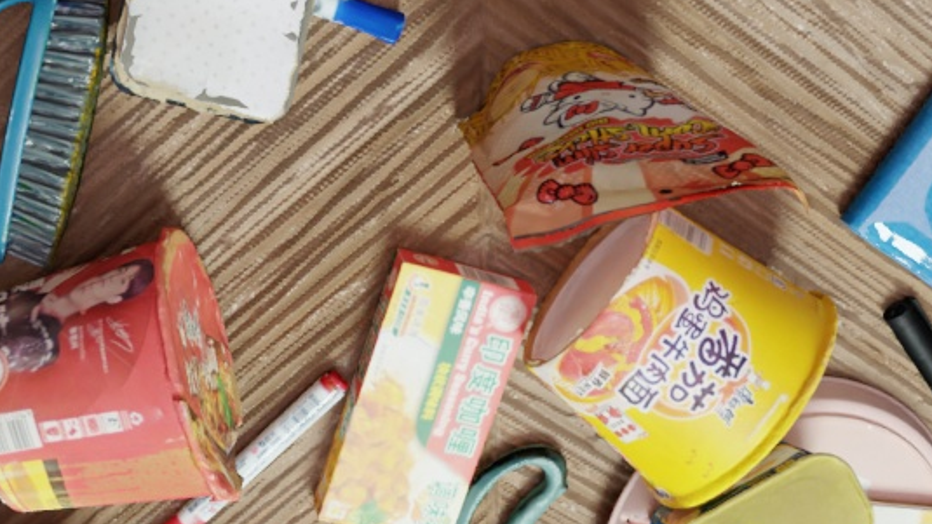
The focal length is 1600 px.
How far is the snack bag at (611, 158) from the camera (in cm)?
73.5
